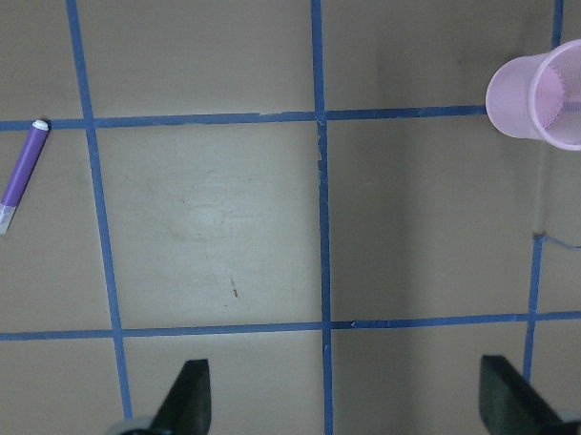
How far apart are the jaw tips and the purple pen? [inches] 16.6 inches.
